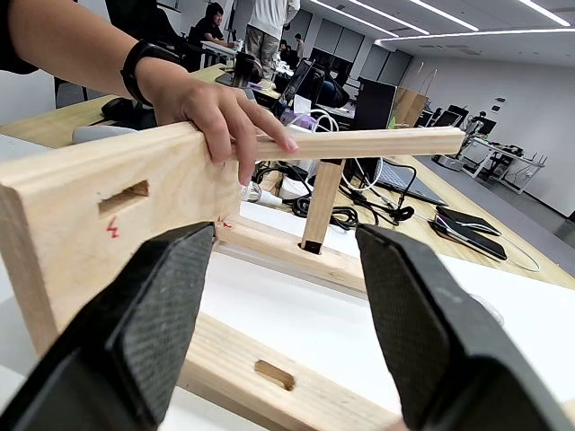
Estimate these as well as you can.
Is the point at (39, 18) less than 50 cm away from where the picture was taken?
Yes
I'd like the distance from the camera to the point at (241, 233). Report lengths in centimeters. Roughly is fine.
Approximately 31 cm
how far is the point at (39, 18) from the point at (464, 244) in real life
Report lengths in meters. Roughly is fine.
Approximately 0.79 m
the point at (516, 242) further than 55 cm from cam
Yes
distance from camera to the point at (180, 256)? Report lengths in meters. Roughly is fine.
Approximately 0.07 m
